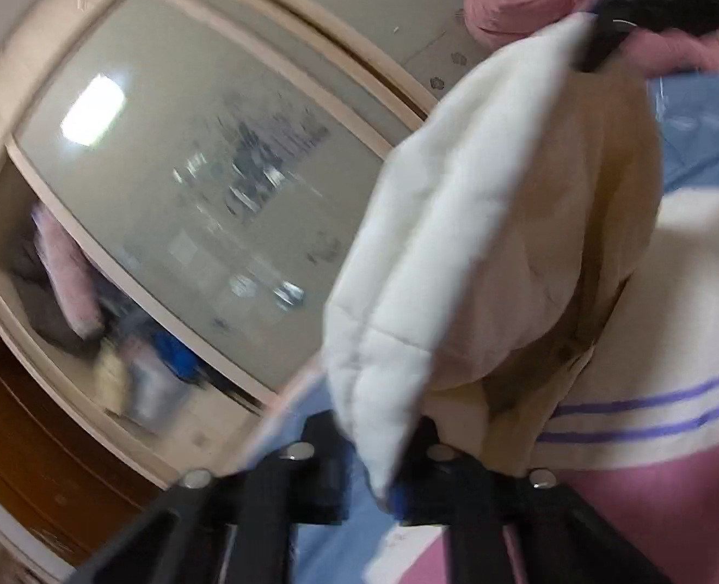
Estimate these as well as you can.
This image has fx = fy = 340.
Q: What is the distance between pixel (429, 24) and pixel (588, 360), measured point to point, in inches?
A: 45.4
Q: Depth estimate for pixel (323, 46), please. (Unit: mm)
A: 827
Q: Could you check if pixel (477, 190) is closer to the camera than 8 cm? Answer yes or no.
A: Yes
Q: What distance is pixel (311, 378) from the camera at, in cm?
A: 81.1
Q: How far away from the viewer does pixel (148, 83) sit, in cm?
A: 72.6
